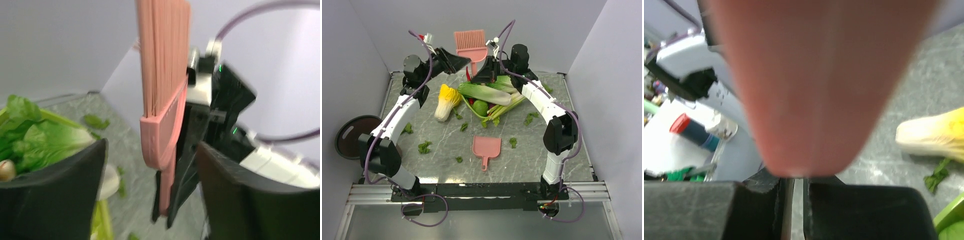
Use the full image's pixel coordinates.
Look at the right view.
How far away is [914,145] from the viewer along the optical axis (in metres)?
0.391

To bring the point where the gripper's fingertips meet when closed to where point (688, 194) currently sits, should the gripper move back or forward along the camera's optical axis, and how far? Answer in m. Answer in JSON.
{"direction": "back", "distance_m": 0.118}

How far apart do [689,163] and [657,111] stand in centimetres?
75.1

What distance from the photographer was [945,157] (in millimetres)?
372

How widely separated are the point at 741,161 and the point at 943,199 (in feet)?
2.390

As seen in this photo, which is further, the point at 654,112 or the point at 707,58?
the point at 654,112

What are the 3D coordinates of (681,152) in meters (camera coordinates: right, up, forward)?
(-1.389, -0.373, 2.146)

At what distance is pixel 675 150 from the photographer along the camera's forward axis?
6.906 ft

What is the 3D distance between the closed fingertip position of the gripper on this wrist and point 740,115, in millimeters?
413

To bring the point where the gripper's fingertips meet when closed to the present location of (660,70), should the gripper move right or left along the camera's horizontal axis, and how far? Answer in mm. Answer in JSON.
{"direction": "left", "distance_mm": 278}

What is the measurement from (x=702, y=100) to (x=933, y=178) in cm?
52.2

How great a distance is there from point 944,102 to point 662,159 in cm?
238.8

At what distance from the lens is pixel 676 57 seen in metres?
0.342

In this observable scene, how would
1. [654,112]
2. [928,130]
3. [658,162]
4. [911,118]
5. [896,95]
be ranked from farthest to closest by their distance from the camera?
[654,112] > [658,162] > [896,95] > [911,118] > [928,130]

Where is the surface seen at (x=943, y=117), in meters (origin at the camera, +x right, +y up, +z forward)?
(0.258, 0.003, 0.369)

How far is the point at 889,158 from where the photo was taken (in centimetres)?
47.3

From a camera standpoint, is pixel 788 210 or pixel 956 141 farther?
pixel 956 141

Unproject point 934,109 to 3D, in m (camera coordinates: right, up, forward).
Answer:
(0.307, 0.023, 0.472)

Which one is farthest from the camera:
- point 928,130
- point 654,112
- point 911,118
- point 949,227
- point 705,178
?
point 654,112

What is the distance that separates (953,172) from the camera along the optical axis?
1.250ft

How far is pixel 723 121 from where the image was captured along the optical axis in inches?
38.39

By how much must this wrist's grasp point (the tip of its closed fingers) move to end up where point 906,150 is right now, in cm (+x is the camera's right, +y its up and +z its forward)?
(21.6, -4.8, 26.6)

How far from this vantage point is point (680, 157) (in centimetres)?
211.0

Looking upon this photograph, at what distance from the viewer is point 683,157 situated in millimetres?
2131

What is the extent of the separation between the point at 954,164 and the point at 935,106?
151 millimetres

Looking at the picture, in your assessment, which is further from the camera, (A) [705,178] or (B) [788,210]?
(A) [705,178]

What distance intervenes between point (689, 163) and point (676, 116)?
1.850ft
